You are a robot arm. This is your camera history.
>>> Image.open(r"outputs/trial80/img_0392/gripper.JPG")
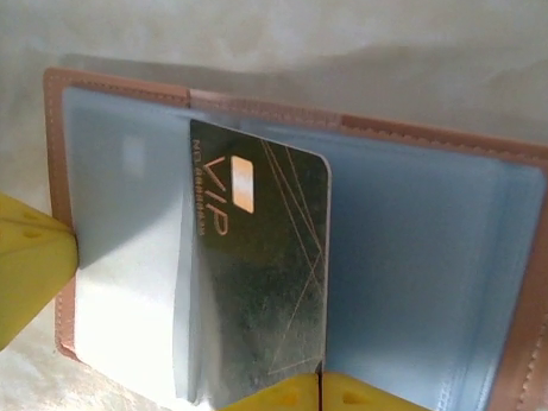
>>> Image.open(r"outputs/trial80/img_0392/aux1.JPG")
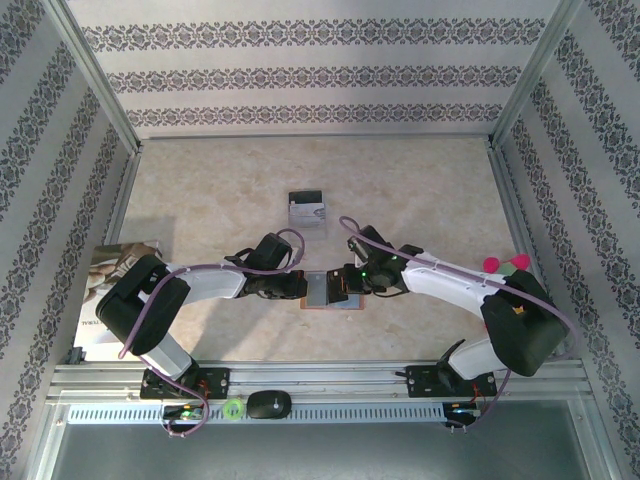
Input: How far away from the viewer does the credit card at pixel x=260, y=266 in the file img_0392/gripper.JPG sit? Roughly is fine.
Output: 5 in.
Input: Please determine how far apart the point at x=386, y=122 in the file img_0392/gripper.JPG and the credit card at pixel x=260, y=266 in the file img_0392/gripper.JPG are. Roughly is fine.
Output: 2 in.
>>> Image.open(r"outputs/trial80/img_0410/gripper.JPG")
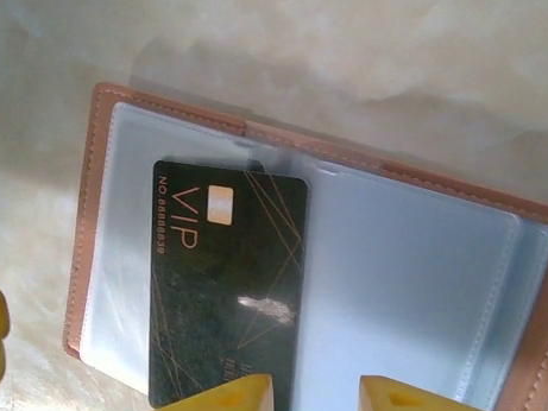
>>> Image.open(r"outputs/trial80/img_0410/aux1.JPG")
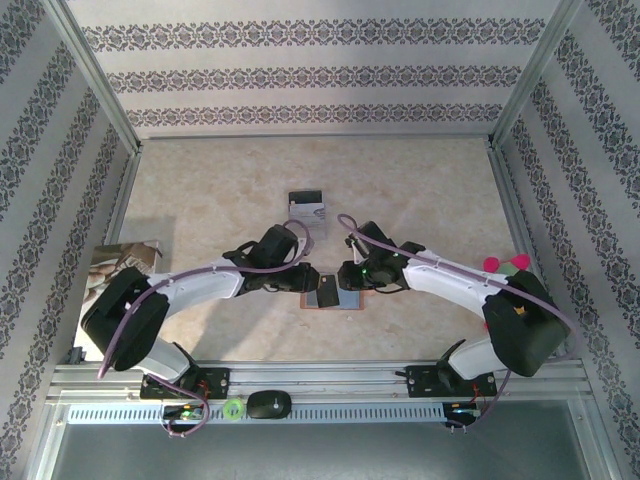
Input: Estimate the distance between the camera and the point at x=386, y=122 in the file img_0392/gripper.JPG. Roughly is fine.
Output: 5 in.
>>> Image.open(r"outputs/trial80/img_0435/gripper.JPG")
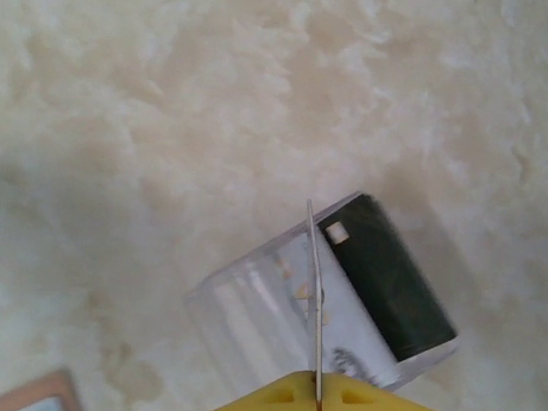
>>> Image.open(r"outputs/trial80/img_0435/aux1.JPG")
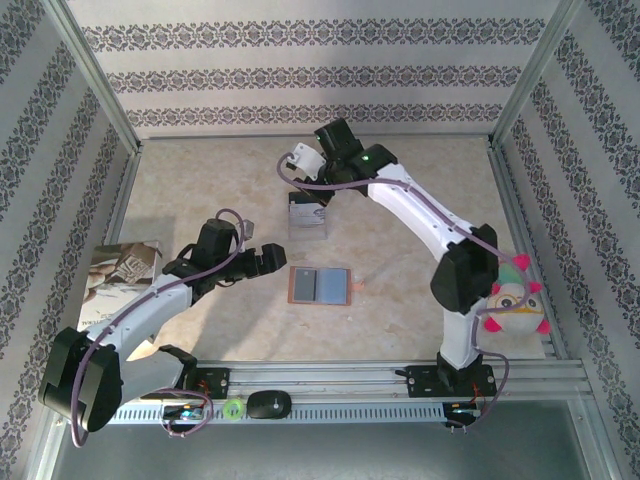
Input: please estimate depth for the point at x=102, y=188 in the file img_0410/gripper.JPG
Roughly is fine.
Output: 6 in.
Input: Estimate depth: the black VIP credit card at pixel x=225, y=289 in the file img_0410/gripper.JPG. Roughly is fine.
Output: 6 in.
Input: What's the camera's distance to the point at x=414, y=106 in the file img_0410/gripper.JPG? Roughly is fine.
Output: 5 in.
